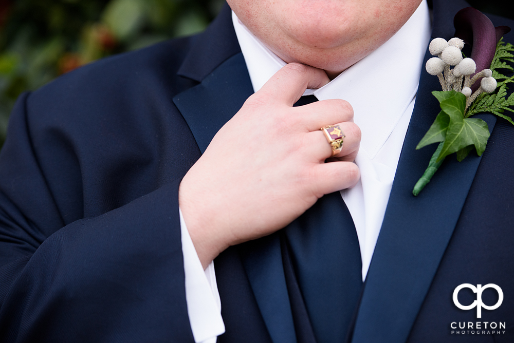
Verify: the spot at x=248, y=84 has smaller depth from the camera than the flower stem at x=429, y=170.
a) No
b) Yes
a
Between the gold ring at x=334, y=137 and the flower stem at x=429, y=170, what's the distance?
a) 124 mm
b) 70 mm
b
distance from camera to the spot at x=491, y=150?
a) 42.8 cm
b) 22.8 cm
a
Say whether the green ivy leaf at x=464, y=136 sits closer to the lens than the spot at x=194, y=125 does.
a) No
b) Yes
b
